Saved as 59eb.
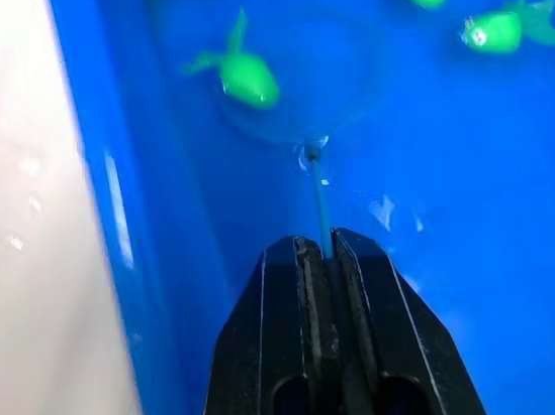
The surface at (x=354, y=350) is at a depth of 0.062 metres.
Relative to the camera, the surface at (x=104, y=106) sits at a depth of 0.091 metres.
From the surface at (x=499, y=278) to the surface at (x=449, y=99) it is 0.076 metres.
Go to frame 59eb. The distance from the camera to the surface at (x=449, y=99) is 0.166 metres.
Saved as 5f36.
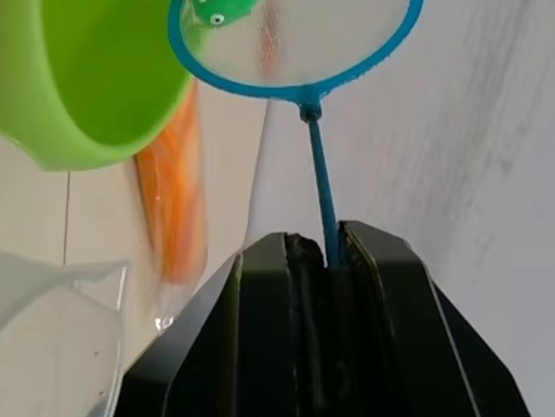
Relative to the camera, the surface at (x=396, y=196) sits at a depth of 0.741 metres.
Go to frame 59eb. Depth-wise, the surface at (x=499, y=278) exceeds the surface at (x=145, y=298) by 0.071 metres.
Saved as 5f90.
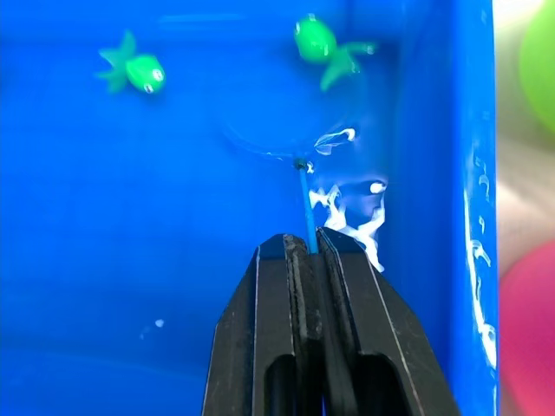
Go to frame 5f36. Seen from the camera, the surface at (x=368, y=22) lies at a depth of 0.173 metres.
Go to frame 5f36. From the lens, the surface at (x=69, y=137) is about 0.179 metres away.
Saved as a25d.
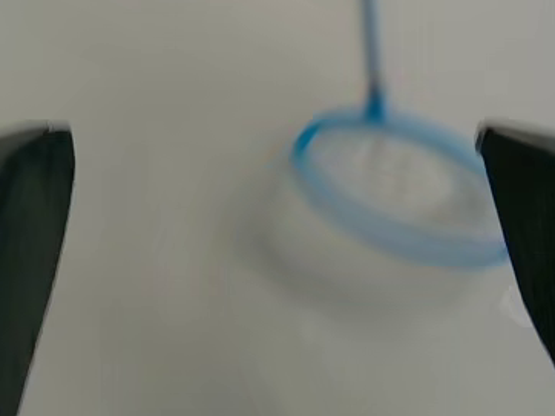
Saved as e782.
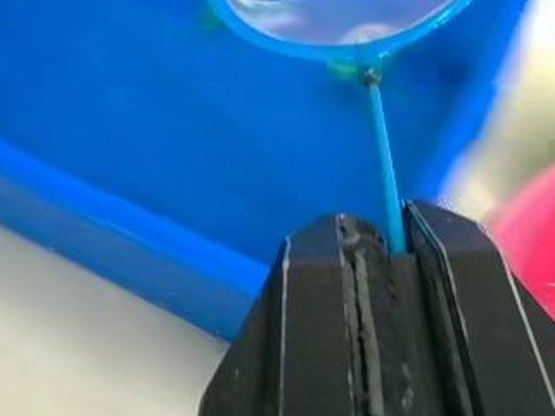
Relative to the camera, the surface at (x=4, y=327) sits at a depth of 0.281 metres.
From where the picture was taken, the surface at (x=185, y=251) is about 0.205 metres away.
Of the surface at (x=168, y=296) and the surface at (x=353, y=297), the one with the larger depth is the surface at (x=168, y=296).
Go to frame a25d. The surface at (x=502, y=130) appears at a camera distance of 0.096 metres.
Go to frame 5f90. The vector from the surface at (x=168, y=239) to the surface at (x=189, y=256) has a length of 0.013 metres.
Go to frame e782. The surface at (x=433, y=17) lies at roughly 0.167 metres from the camera.
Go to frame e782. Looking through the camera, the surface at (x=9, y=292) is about 0.288 metres away.
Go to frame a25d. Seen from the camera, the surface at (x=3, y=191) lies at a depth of 0.068 metres.
